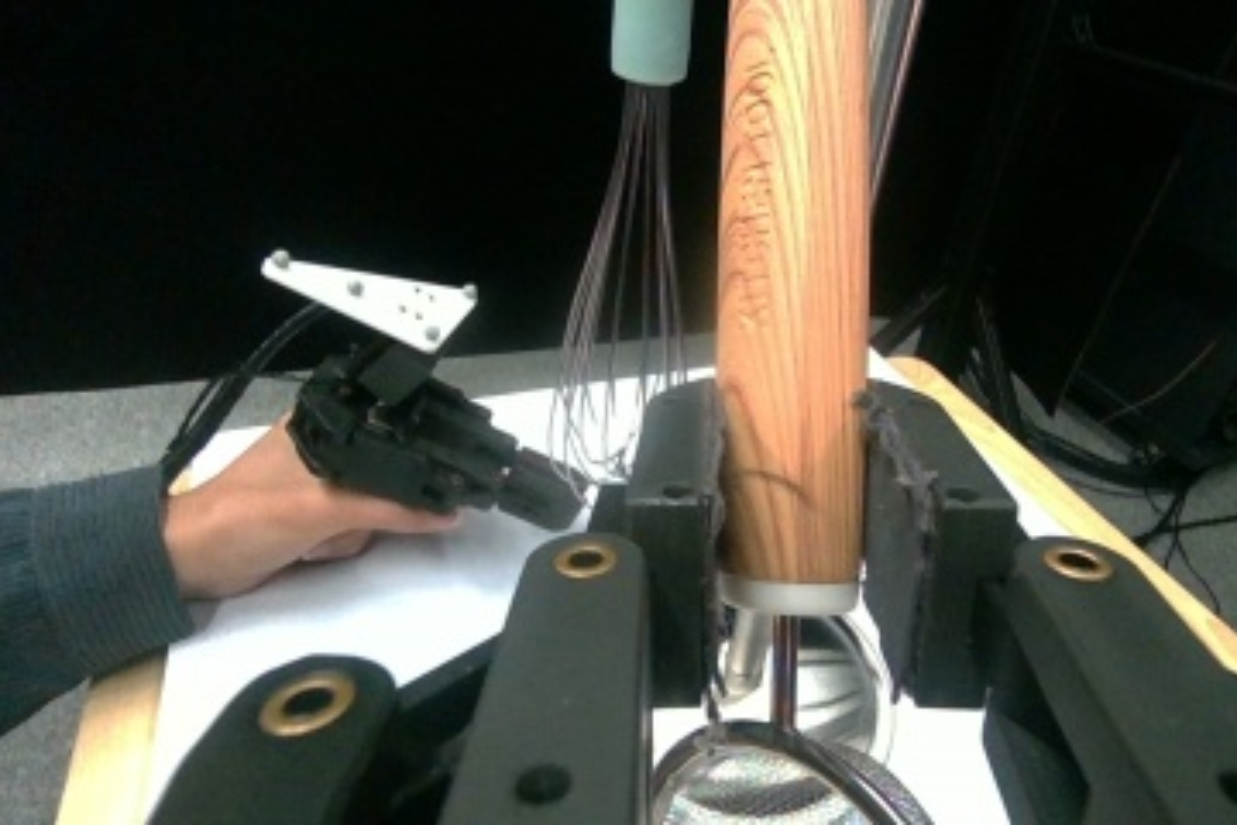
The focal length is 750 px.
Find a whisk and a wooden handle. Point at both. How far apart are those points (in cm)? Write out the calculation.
Whisk: pixel (651, 73), depth ≈ 20.8 cm
Wooden handle: pixel (798, 170), depth ≈ 10.2 cm
Gap across the image ≈ 6.8 cm
Depth gap = 20.8 − 10.2 = 10.6 cm
Total distance = √(gap across the image² + depth gap²) = √(6.8² + 10.6²) = 12.6 cm
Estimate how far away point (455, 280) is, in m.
1.265
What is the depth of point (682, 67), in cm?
21.1
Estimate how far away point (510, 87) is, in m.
1.102
